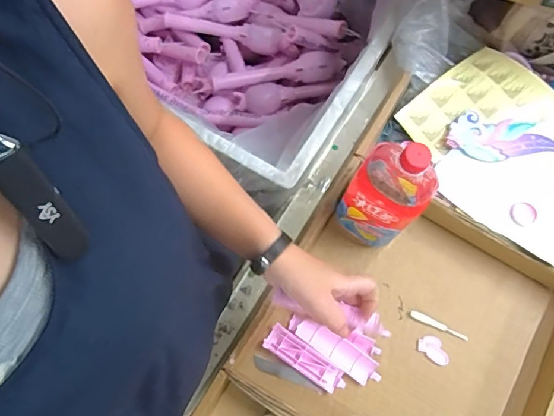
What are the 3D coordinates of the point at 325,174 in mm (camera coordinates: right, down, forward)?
(76, -53, 720)

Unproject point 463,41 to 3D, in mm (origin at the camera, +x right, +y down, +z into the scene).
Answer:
(302, -270, 743)

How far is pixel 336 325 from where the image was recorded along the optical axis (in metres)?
0.441

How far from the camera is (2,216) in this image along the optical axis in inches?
8.07

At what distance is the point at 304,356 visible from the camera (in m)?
0.608

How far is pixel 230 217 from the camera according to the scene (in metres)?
0.451

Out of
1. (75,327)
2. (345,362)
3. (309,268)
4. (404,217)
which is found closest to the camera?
(75,327)

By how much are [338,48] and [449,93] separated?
0.424 meters

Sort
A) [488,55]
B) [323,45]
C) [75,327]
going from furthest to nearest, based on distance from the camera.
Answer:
[323,45]
[488,55]
[75,327]

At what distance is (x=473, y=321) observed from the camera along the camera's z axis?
0.641 m

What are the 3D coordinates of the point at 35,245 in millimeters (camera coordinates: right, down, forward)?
(-117, 18, 222)

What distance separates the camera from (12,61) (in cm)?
19.7

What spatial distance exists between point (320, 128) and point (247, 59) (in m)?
0.496

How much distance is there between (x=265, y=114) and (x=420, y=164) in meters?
0.613

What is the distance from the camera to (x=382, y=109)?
69.1 centimetres

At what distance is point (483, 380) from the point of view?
0.616 metres

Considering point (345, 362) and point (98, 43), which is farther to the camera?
point (345, 362)

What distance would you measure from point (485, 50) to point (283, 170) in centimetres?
38.5

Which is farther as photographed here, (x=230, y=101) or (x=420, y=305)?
(x=230, y=101)

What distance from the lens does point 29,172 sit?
196 mm

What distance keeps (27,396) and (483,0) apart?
81.1 centimetres

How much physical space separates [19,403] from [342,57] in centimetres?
97.9

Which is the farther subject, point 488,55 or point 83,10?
point 488,55
